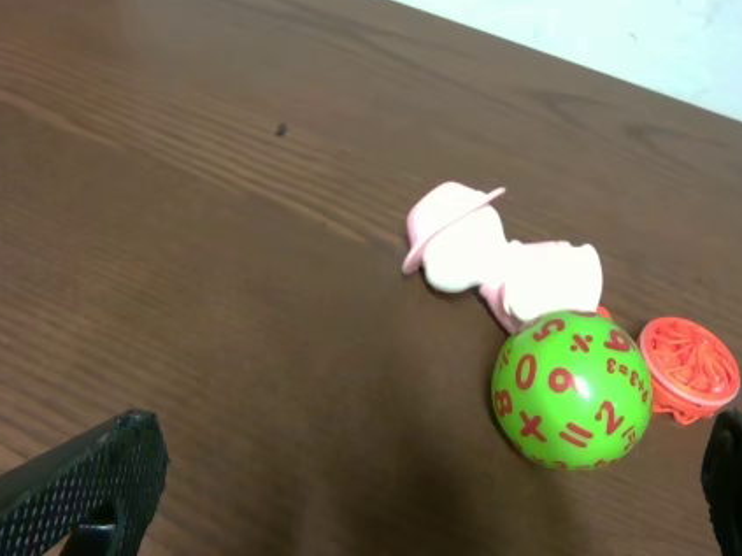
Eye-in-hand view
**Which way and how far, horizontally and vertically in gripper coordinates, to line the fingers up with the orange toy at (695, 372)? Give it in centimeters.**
The gripper should go 13.3 cm to the right and 10.8 cm down.

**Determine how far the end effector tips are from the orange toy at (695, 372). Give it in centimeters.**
It's 22.9 cm.

